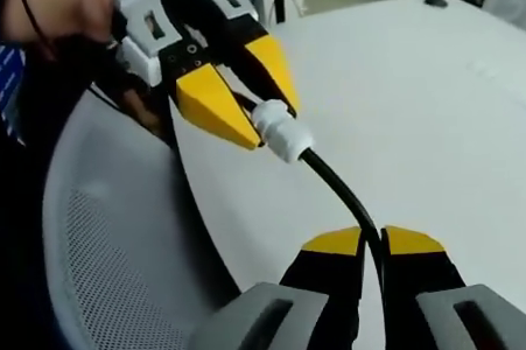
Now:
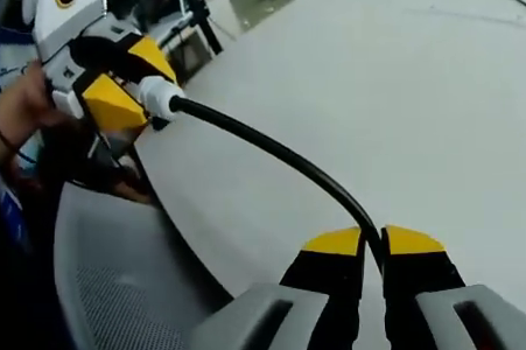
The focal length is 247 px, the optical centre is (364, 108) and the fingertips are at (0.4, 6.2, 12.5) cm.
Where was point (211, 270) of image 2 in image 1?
[219, 251]
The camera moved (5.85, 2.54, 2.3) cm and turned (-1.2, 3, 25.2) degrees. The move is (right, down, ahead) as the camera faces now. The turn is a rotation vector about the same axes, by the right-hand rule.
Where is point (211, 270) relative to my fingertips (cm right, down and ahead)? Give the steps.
Match in image 1: (219, 251)
Lens distortion: too large to triangulate
Depth by eye ≈ 18.3 cm
Right of the camera ≈ -16.3 cm
Down from the camera ≈ 17.3 cm
From the fingertips = (right, down, depth) − fingertips = (-16.3, 17.3, 18.3) − (0.4, 6.2, 12.5) = (-16.7, 11.1, 5.8) cm
Between the fingers? no
